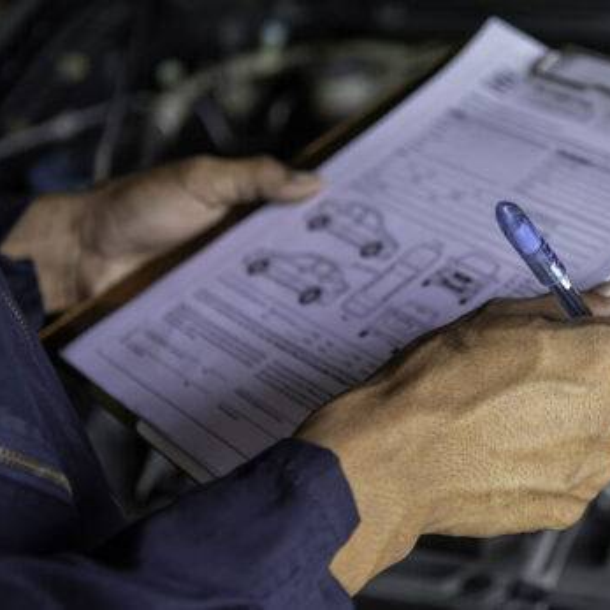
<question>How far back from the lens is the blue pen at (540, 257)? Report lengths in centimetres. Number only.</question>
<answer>80.1</answer>
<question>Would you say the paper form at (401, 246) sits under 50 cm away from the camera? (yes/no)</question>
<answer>No.</answer>
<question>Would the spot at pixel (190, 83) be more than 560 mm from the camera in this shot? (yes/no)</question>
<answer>Yes.</answer>
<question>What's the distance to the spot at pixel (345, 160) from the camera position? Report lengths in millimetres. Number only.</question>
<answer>976</answer>
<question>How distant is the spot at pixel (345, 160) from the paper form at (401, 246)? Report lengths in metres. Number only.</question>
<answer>0.089</answer>
